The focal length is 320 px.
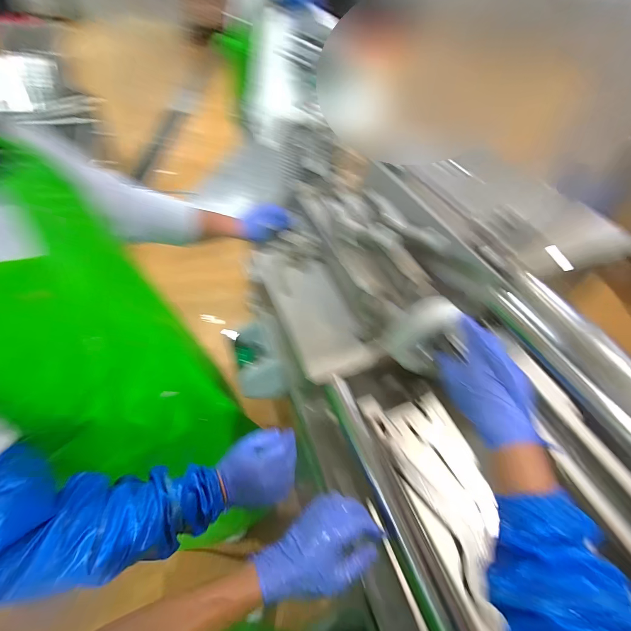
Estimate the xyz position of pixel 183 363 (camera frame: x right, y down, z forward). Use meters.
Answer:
(-0.235, 0.085, 0.563)

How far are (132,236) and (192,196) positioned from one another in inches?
43.52

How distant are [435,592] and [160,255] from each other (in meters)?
1.704

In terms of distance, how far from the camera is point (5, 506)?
311mm

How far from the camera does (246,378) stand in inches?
30.63

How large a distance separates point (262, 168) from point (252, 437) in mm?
1632

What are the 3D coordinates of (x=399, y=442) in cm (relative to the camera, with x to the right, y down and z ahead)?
(15.5, 23.3, 58.5)

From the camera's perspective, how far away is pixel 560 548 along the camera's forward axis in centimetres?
26.3

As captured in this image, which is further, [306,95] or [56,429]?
[306,95]

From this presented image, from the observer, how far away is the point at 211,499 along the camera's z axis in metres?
0.452

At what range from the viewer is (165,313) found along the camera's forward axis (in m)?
0.547

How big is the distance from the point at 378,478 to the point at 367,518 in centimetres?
7.4

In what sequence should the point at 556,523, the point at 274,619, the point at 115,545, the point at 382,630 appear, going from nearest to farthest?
the point at 556,523, the point at 115,545, the point at 382,630, the point at 274,619

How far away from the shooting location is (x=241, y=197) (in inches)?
69.64

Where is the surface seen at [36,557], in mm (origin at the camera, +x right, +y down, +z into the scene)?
(-288, 250, 327)

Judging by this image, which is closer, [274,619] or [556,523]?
[556,523]

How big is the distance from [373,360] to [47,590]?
0.504m

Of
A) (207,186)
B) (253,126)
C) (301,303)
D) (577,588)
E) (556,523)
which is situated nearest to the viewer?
(577,588)

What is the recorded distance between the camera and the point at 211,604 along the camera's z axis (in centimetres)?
34.9

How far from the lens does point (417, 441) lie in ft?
1.982

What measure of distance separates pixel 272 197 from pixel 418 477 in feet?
5.369

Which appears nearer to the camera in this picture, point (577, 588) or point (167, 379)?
point (577, 588)

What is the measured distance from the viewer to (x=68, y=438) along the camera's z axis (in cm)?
40.5
